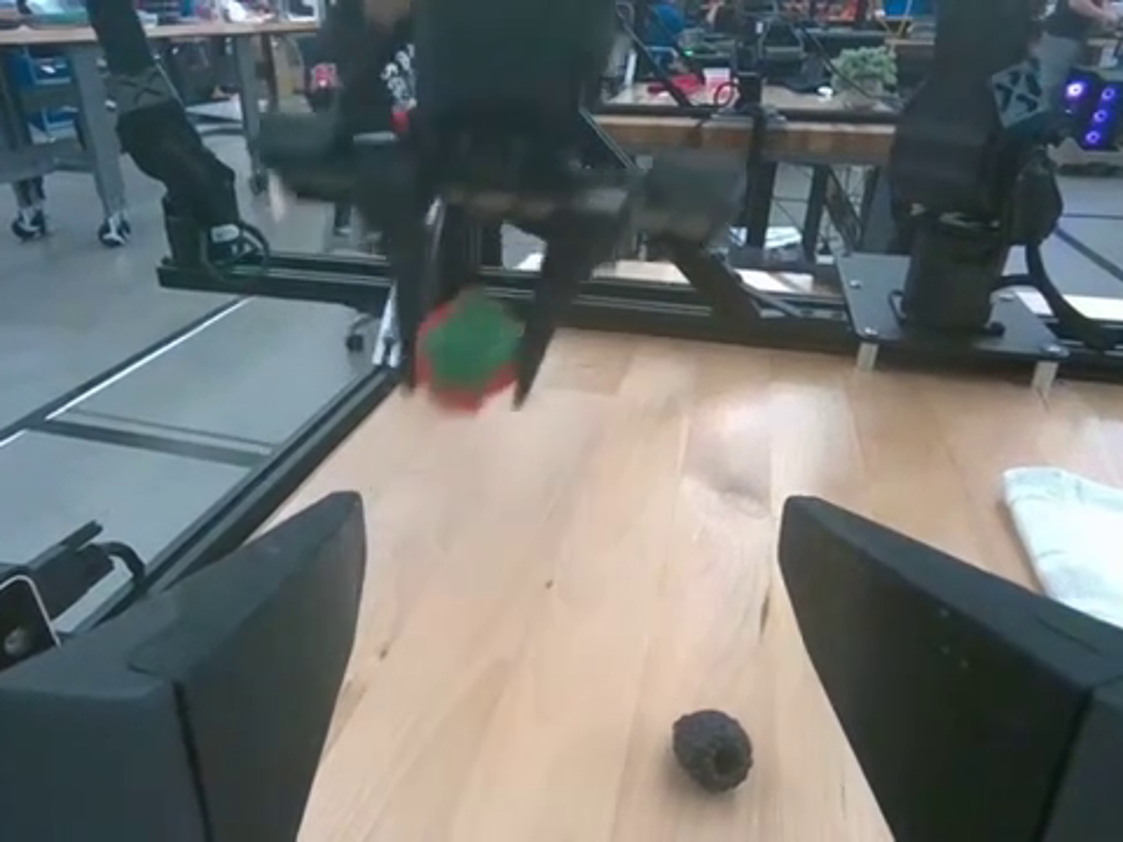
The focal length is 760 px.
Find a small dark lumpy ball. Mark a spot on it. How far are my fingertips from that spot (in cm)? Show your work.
Where the fingertips would meet: pixel (574, 542), depth ≈ 10.9 cm
Small dark lumpy ball: pixel (714, 747), depth ≈ 22.9 cm
Ahead = object depth − fingertip depth = 22.9 − 10.9 = 12.0 cm
Right of the fingertips ≈ 5.4 cm
Down from the fingertips ≈ 8.3 cm
Straight-line distance = √(ahead² + right² + down²) = √(12.0² + 5.4² + 8.3²) = 15.6 cm
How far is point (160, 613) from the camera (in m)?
0.069
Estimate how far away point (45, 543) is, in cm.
164.9
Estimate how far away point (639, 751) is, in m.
0.246
